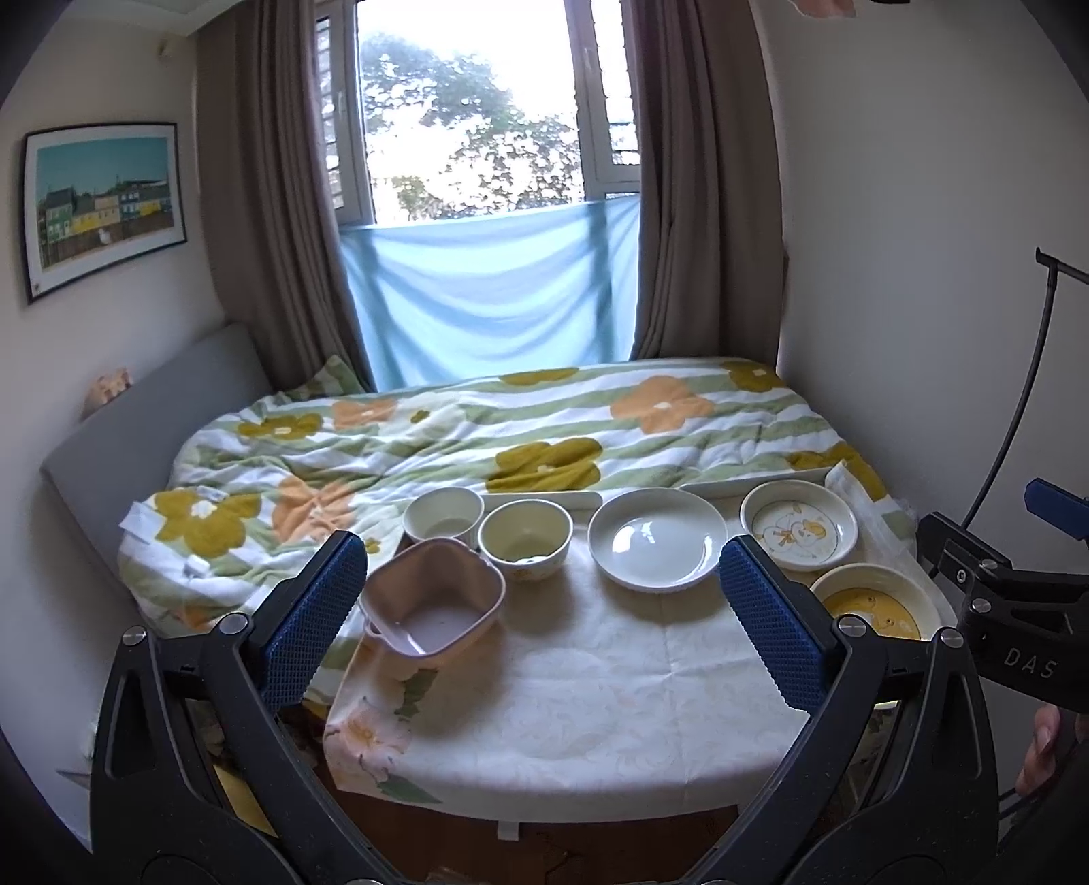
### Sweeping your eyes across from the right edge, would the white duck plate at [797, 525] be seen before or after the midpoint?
before

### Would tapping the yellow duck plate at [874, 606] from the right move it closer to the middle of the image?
yes

